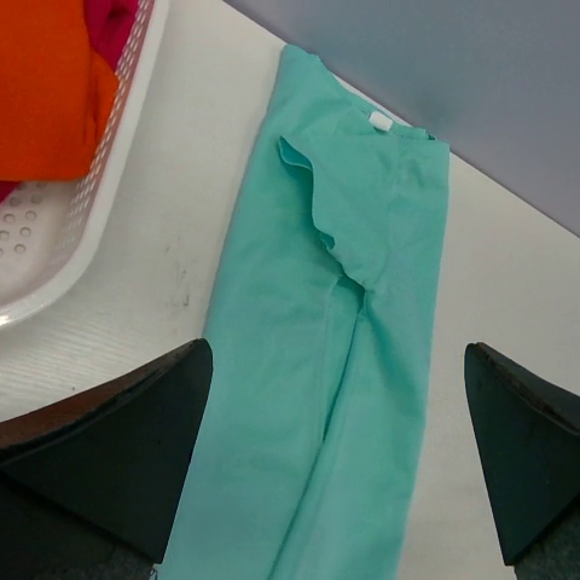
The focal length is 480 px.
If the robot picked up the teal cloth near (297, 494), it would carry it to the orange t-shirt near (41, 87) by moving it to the left in the frame.
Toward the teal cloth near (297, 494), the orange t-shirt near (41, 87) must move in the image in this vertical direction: down.
